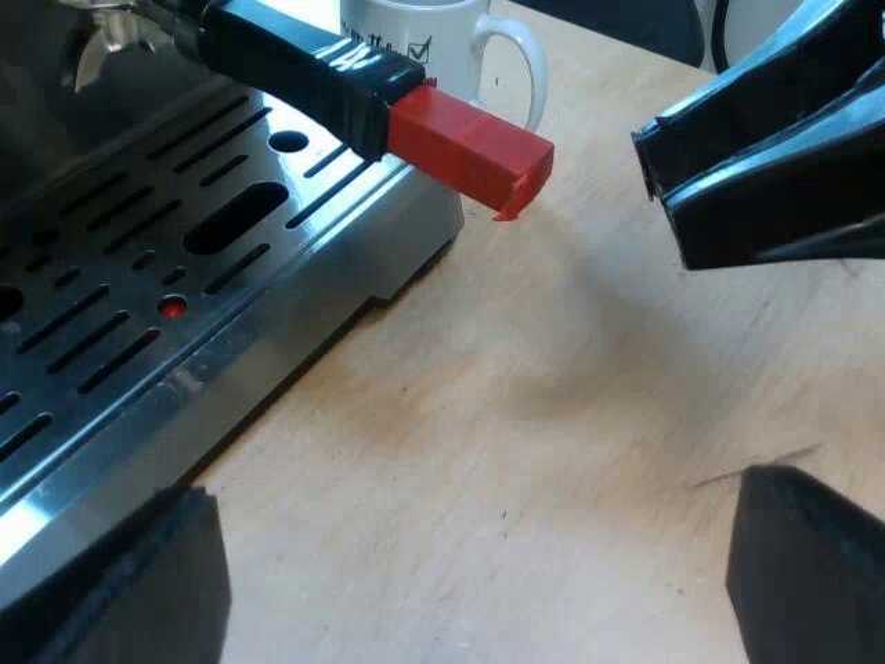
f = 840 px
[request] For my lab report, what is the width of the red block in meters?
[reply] 0.025 meters
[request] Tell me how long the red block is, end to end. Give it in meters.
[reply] 0.048 meters
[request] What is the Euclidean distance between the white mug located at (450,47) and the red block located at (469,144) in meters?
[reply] 0.231 meters
